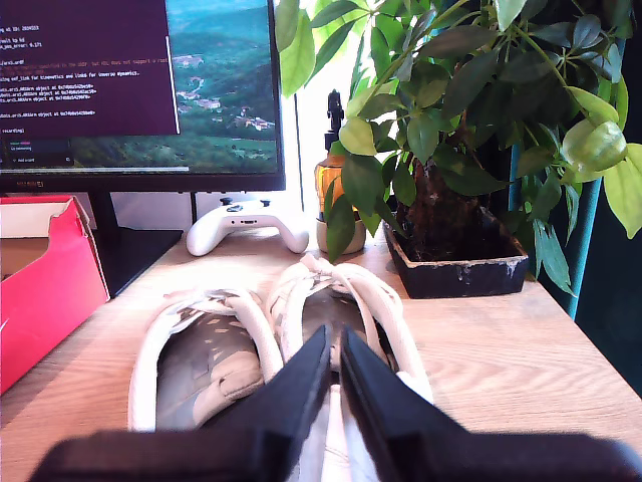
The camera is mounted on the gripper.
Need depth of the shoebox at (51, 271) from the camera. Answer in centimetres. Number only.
38.8

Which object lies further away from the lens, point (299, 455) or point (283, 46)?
point (283, 46)

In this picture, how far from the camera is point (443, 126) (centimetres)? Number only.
39.1

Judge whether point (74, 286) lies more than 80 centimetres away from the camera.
nope

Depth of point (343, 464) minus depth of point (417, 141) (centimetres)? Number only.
-10.3

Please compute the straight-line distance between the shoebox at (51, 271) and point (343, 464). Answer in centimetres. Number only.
28.7

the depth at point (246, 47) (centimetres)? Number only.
41.4

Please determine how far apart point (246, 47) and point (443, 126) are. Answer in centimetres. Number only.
19.0

